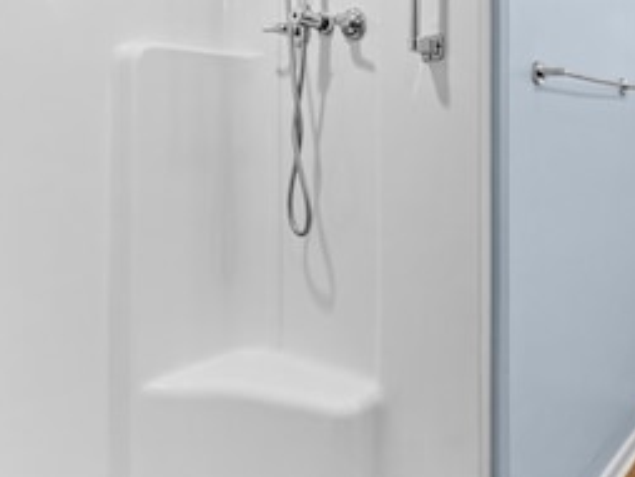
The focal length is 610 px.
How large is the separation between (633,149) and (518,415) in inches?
38.8

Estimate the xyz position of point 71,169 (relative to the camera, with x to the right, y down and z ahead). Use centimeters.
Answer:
(-55, -18, 160)

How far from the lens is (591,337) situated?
1609 mm

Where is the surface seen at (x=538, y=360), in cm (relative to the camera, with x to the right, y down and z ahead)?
(51, 27, 138)

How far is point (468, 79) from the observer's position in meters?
1.22

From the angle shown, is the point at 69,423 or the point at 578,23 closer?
the point at 578,23

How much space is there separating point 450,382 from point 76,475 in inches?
35.2

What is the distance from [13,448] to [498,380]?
1.04 m

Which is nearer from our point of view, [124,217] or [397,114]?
[397,114]

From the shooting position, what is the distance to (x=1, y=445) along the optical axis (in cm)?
158

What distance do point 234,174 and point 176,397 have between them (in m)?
0.59

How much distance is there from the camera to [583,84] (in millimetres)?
1453

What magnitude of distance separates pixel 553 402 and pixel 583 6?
3.29 feet

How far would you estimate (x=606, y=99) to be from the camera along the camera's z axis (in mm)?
1583

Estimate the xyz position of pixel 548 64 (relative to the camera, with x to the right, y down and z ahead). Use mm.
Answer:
(545, -408, 1317)

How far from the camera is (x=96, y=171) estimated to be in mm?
1642

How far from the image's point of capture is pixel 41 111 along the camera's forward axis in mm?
1541

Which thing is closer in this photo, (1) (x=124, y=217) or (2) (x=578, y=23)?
(2) (x=578, y=23)

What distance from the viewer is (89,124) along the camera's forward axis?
1.62 m

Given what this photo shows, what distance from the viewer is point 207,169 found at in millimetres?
1808

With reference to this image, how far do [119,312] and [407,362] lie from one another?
731 mm
